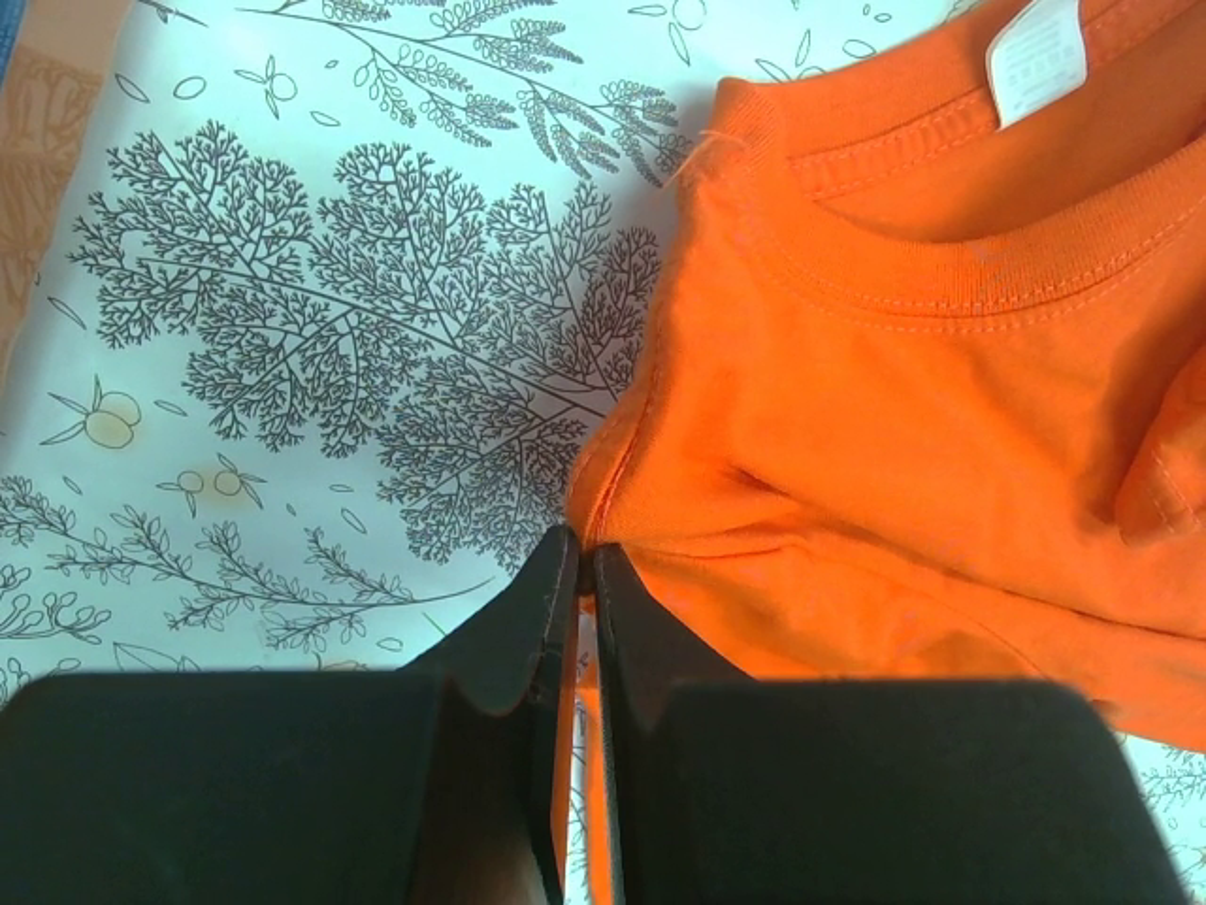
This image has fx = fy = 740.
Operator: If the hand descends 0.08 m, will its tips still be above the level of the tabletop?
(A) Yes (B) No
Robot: B
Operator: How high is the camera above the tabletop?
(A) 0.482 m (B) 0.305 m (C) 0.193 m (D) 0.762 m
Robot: C
